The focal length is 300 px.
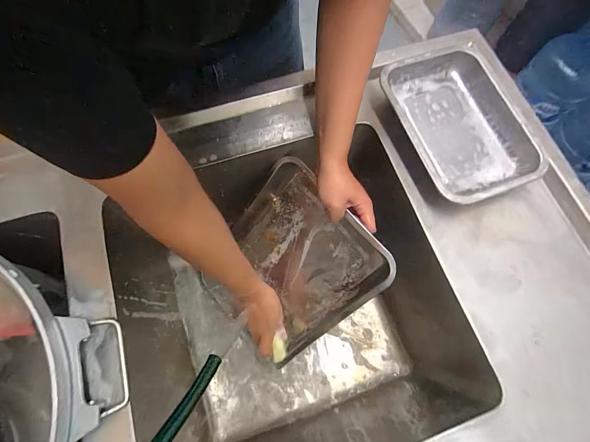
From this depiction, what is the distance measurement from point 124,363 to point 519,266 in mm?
570

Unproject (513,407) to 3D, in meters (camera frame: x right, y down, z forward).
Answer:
(0.276, 0.236, 0.388)

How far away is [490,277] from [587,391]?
174 millimetres

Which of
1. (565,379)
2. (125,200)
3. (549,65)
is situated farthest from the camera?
(549,65)

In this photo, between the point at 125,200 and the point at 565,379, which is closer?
the point at 125,200

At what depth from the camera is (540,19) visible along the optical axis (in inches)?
54.47

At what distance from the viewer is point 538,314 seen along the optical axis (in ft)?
1.42

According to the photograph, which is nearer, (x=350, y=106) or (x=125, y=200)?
(x=125, y=200)

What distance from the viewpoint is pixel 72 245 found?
0.44 meters

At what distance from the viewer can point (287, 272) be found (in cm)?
64.9

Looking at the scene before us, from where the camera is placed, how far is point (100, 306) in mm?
410

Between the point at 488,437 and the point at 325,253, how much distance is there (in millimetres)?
347

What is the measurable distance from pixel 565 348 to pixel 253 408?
0.55m

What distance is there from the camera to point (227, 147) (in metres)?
0.49

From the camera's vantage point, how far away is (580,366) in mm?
410

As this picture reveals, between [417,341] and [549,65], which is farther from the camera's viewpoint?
[549,65]

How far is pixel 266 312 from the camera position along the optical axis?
0.60 metres

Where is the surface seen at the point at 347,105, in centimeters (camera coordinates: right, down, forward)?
(7.9, -17.3, 45.3)

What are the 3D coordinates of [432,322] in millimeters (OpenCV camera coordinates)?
(251, 185, 555)

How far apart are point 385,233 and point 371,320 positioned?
25.3cm

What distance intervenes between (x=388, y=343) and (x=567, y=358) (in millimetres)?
326

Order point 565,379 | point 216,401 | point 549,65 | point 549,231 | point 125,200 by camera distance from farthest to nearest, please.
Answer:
point 549,65
point 216,401
point 549,231
point 565,379
point 125,200

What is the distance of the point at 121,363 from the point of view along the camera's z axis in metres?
0.39
